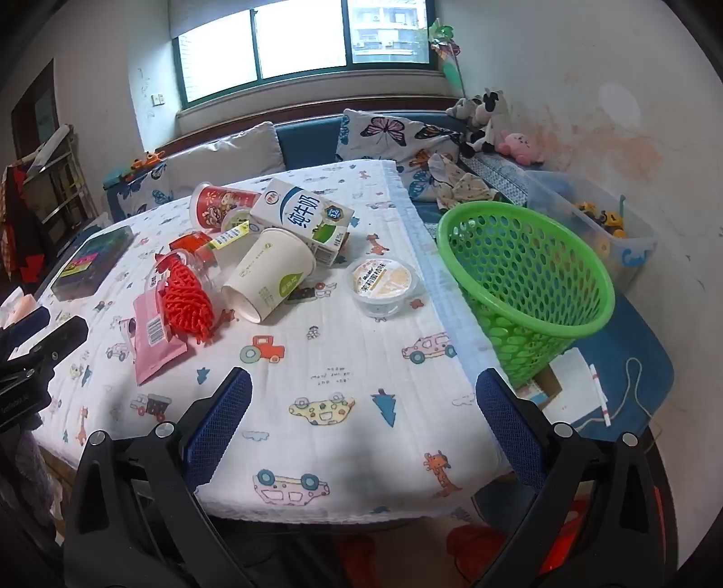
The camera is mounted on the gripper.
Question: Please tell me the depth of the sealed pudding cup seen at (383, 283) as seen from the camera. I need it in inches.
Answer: 10.2

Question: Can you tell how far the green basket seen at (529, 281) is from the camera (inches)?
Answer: 17.7

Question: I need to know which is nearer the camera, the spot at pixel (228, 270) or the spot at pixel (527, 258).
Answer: spot at pixel (228, 270)

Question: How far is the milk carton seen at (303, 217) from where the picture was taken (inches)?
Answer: 11.6

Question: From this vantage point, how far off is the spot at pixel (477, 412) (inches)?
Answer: 7.3

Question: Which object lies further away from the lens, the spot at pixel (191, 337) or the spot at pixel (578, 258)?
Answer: spot at pixel (578, 258)

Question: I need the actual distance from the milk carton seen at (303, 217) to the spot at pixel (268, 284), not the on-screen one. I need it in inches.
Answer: 3.5

